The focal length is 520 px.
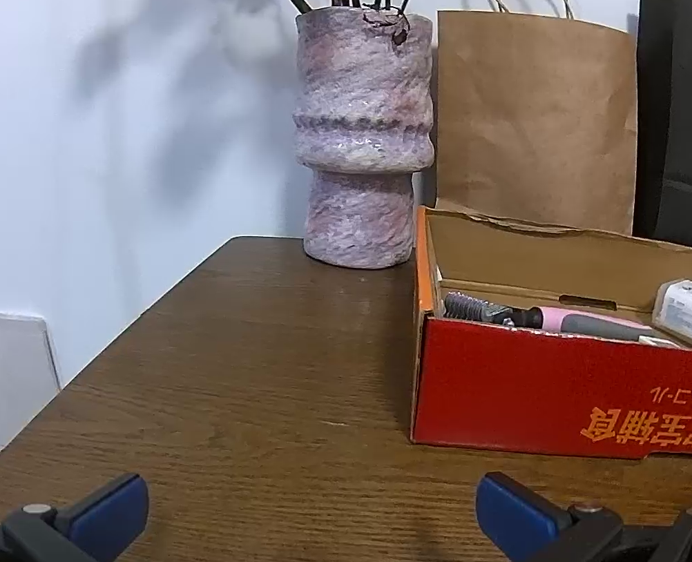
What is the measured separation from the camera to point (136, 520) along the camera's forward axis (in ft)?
0.38

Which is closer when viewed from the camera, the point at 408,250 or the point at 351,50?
the point at 351,50

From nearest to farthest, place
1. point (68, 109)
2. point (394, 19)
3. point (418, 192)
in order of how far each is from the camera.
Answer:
point (394, 19)
point (418, 192)
point (68, 109)

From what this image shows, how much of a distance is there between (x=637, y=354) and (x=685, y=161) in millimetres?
301

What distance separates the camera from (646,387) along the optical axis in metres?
0.21

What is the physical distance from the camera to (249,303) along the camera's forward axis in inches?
15.85

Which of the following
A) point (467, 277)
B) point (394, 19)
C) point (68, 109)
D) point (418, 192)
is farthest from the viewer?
point (68, 109)

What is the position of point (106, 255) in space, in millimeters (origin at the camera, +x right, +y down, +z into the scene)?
(-329, -42, 657)

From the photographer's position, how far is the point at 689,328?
35.6 centimetres

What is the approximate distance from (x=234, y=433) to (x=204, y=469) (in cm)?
3.1

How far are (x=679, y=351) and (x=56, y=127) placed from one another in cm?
71.7

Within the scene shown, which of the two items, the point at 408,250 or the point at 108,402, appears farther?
the point at 408,250

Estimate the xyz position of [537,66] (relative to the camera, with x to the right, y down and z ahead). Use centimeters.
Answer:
(18.5, -21.1, 44.5)

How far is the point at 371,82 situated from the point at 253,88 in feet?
0.64

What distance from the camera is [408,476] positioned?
226 millimetres

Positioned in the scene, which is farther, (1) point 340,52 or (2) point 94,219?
(2) point 94,219

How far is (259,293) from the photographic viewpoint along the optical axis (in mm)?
424

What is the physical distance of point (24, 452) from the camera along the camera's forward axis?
0.22 meters

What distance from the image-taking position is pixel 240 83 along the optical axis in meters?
0.55

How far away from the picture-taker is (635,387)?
0.21m

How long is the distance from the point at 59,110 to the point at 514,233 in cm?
58.3

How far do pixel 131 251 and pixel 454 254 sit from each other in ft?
1.43

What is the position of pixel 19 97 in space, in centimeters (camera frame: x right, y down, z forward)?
(-45.0, -27.8, 59.1)
